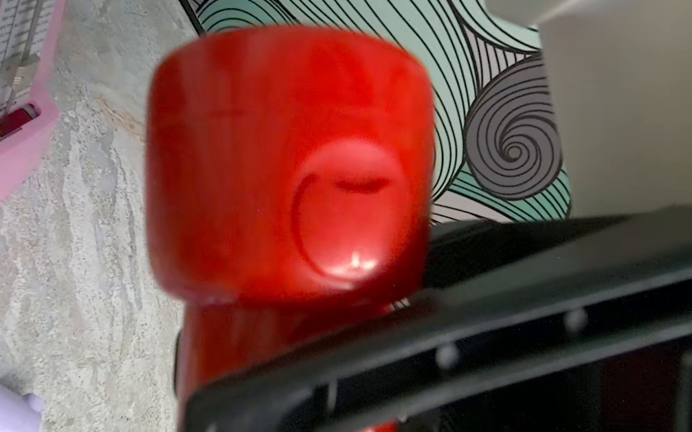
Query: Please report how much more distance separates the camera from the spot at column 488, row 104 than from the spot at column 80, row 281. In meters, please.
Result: 0.192
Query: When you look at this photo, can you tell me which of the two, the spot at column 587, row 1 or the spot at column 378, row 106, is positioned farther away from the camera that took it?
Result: spot at column 587, row 1
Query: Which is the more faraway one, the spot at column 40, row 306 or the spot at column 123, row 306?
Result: spot at column 123, row 306
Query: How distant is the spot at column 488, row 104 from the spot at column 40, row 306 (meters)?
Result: 0.452
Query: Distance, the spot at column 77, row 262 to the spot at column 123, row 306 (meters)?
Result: 0.048
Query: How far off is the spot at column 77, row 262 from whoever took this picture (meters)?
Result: 0.327
